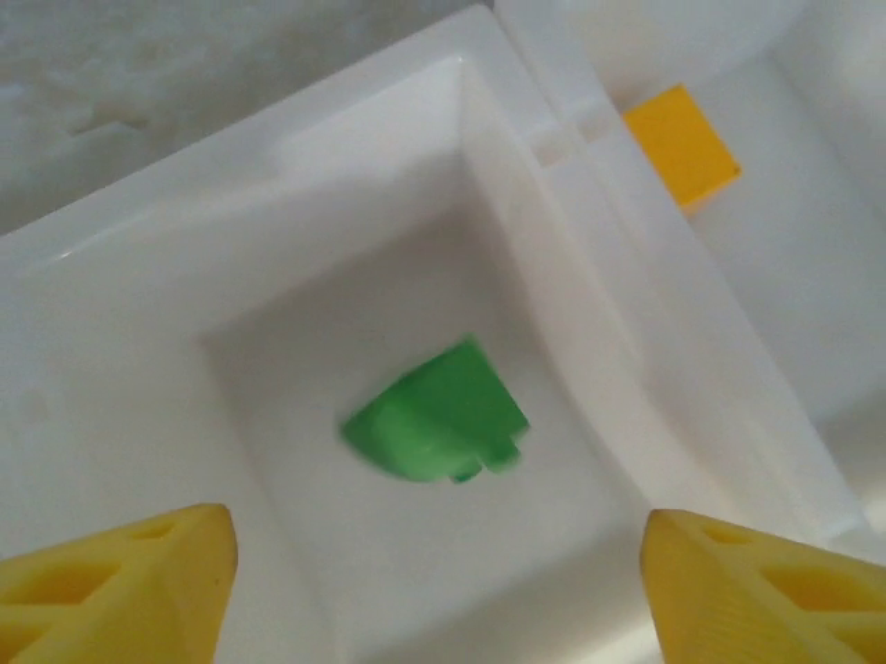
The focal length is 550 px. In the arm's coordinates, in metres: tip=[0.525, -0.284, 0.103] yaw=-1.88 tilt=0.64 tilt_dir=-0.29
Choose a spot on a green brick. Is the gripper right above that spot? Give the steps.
Green brick: at (436, 418)
Spot straight below the gripper: (440, 491)
Error right in the picture ~ -0.001 m
Error up in the picture ~ 0.022 m
Picture right, in the arm's axes = (cos(yaw), sin(yaw)) = (cos(-1.88), sin(-1.88)) = (-0.304, -0.953)
Picture up, in the arm's axes = (-sin(yaw), cos(yaw)) = (0.953, -0.304)
Move = error right * picture right + error up * picture up = -0.001 * (-0.304, -0.953) + 0.022 * (0.953, -0.304) = (0.021, -0.006) m
Target = tip + move = (0.525, -0.284) + (0.021, -0.006) = (0.546, -0.290) m
Distance to move = sqrt(0.021**2 + (-0.006)**2) = 0.022 m
Lined up (within 0.02 m)? 0.022 >= 0.02, so no
